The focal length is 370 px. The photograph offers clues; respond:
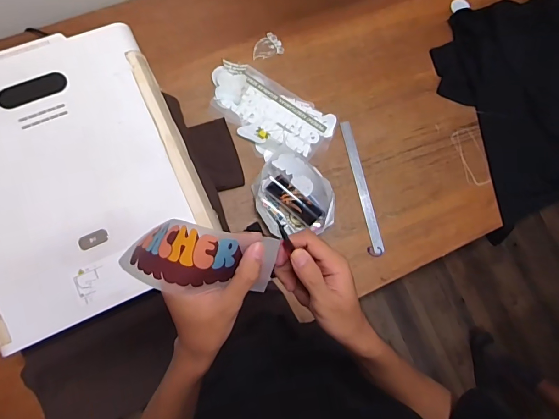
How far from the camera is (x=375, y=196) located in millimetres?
903

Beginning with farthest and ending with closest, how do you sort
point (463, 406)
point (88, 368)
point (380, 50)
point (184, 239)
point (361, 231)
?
point (463, 406), point (380, 50), point (361, 231), point (88, 368), point (184, 239)

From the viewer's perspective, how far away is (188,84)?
89.5cm

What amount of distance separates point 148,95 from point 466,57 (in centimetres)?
84.4

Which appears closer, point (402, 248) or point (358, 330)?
point (358, 330)

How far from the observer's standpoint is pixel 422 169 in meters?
0.930

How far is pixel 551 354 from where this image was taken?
5.623ft

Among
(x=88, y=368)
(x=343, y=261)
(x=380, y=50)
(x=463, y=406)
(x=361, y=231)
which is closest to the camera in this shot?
(x=343, y=261)

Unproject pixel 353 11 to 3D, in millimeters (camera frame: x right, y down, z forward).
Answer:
(201, -538, 996)

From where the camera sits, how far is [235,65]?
0.913m

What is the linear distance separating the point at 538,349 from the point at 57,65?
7.017 ft

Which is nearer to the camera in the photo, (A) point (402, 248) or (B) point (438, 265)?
(A) point (402, 248)

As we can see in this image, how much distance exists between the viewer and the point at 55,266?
624 millimetres

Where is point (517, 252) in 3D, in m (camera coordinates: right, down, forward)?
(1.182, 0.215, 1.822)

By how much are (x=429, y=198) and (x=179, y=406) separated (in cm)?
77.2

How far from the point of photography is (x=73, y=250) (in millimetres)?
632

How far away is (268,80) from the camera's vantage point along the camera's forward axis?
91.9 centimetres

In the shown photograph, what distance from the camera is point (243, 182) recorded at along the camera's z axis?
2.838 ft

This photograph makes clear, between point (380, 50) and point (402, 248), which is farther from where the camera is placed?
point (380, 50)

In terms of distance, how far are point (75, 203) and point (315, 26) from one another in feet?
2.398

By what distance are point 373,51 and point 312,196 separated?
0.446 m

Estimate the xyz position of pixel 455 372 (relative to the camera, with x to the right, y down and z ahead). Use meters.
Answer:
(0.787, 0.734, 1.648)

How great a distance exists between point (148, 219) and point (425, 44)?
0.858 m
